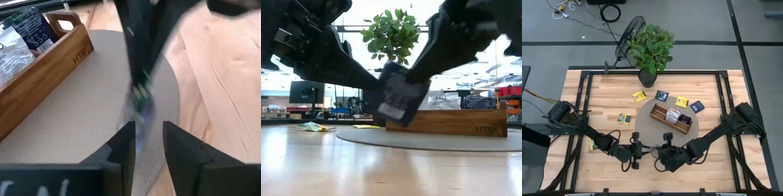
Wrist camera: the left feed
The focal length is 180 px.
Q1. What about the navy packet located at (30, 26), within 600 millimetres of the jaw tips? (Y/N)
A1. Y

